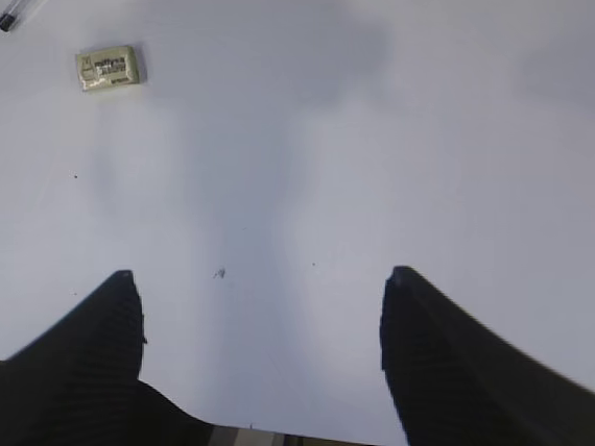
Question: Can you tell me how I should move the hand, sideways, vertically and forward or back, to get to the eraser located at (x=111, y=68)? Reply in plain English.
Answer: 0.081 m to the left, 0.008 m up and 0.197 m forward, relative to the hand.

